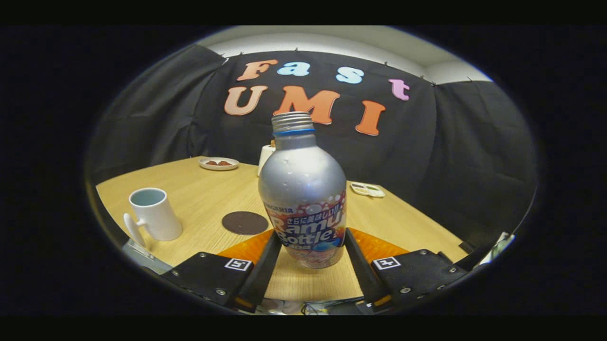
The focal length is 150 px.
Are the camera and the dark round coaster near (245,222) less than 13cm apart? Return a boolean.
False
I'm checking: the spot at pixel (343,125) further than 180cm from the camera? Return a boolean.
False
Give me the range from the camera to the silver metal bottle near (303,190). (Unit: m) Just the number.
0.091
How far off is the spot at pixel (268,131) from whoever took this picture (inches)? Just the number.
33.6
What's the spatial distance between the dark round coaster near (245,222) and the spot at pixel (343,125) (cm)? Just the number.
77.1
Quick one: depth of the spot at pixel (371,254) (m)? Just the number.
0.089
